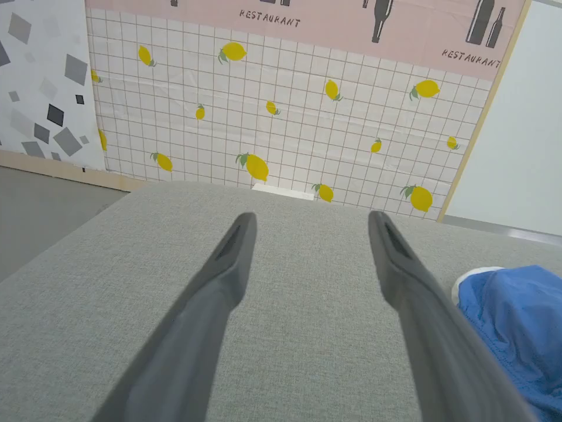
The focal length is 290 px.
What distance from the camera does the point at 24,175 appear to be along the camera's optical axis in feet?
3.739

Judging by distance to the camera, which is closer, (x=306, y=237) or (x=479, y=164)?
(x=306, y=237)

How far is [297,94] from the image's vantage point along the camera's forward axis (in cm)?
86.0

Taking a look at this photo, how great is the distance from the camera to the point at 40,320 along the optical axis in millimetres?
249

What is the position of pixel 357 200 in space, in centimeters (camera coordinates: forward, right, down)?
(98.8, 26.7, -4.0)

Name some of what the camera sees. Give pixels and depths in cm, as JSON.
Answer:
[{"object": "speckled printed sheet", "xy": [26, 88], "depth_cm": 97.4}, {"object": "backdrop panel", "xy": [289, 128], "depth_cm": 91.3}, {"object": "pink strip", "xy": [337, 27], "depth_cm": 76.2}]

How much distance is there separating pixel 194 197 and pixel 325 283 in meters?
0.257

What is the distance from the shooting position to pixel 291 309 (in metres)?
0.275

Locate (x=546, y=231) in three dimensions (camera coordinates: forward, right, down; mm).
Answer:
(1126, 1138, 89)

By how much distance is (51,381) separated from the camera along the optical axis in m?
0.206

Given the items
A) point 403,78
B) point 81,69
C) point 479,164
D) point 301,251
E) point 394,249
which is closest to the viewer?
point 394,249

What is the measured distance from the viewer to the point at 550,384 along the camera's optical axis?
7.42 inches

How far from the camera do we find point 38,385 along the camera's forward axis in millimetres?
203

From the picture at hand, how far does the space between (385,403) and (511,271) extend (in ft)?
0.625

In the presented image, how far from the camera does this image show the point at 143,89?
0.920m

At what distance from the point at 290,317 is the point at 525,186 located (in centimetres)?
125.6

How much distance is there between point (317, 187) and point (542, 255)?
66.2cm

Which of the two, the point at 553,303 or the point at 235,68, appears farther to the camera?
the point at 235,68
